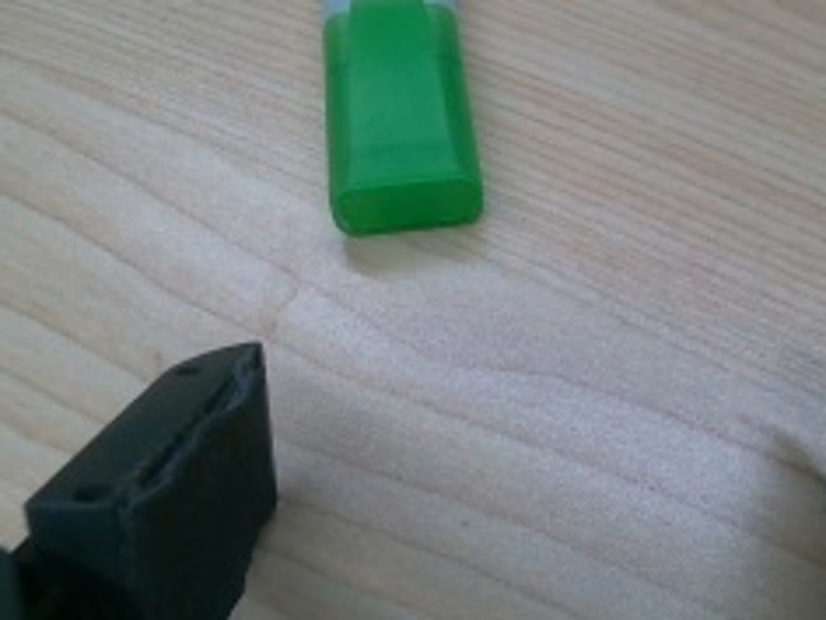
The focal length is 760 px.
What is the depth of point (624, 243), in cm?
12.7
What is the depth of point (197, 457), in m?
0.070
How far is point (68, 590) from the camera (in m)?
0.060
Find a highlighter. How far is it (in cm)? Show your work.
Location: (400, 120)
Endpoints: (327, 72), (464, 68)
Size in the image = sqrt((464 - 327)**2 + (72 - 68)**2) = 137 px
Physical size ~ 2.3 cm
Distance from the camera = focal length * physical size / size in the image = 760 * 2.3 / 137 = 12.8 cm
